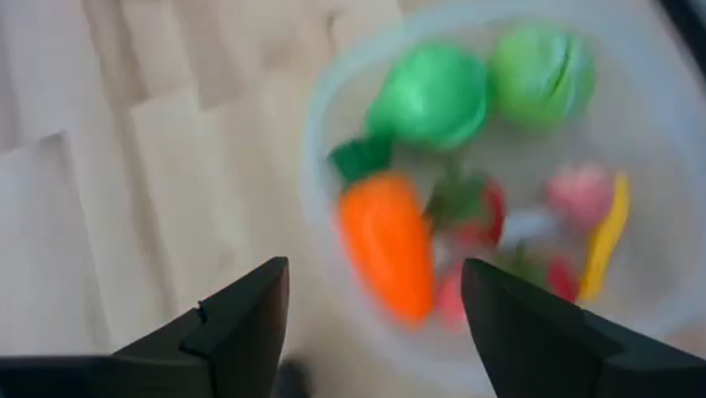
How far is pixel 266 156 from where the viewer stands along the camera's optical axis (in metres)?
0.23

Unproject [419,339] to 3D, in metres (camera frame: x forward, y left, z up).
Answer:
(0.209, -0.034, -0.073)

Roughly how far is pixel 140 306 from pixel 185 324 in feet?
0.59

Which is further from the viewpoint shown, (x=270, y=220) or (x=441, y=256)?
(x=270, y=220)

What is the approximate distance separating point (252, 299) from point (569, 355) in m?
0.06

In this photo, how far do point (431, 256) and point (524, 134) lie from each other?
0.10m

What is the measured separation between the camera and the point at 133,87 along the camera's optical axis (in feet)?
0.81

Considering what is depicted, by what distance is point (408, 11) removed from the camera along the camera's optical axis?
0.25m

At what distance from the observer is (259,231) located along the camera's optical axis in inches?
8.83

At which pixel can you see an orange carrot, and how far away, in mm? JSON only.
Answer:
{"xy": [389, 246], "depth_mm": 176}

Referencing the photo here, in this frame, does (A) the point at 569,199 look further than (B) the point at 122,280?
No

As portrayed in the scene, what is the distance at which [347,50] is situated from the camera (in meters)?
0.24

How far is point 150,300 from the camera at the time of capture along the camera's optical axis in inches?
8.59

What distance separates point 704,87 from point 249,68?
0.26 m

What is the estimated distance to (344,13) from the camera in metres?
0.25

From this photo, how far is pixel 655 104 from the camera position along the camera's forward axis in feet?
0.75

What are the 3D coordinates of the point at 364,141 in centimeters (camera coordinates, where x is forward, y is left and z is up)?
(19.2, -0.5, 2.7)
